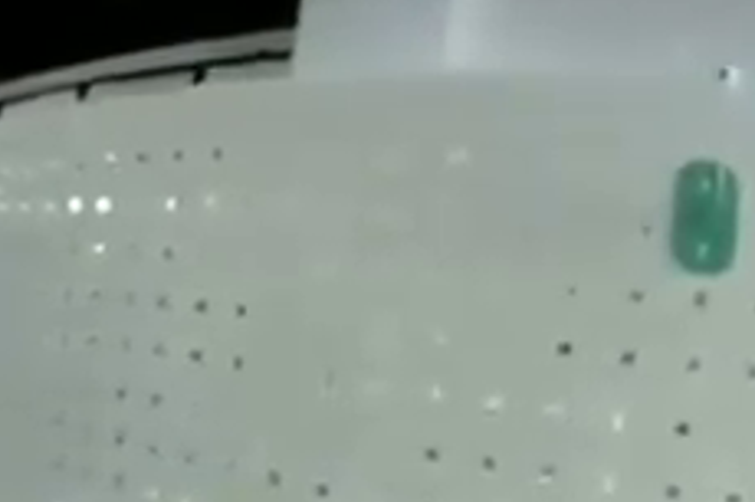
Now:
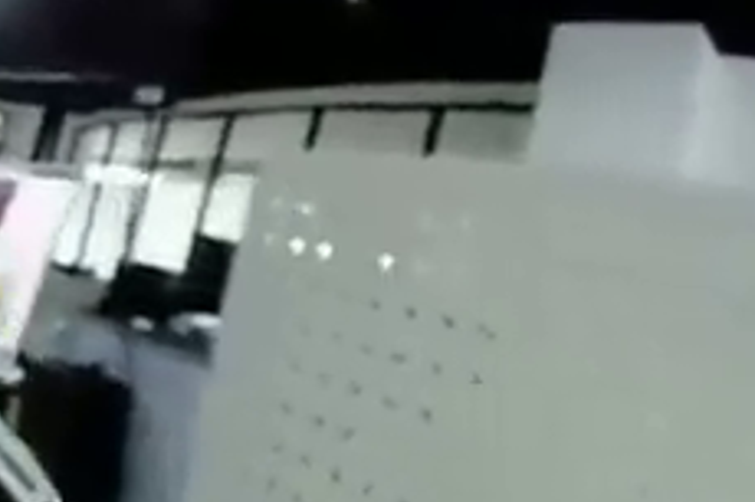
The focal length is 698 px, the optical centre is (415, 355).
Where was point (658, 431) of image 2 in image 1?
[347, 319]
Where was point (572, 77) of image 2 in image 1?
[328, 17]
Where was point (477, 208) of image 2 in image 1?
[159, 137]
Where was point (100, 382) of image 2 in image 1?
out of view
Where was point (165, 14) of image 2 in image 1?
out of view
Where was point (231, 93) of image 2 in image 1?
out of view
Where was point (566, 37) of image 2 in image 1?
out of view
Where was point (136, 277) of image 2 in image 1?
out of view
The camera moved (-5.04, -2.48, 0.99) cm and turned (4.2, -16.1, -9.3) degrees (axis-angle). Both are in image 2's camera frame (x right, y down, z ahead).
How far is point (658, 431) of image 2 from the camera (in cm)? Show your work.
In image 1: (347, 319)
Lens distortion: too large to triangulate
Estimated depth ≈ 29.6 cm
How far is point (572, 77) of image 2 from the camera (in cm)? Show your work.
In image 1: (328, 17)
Lens distortion: too large to triangulate
Estimated depth ≈ 287.1 cm
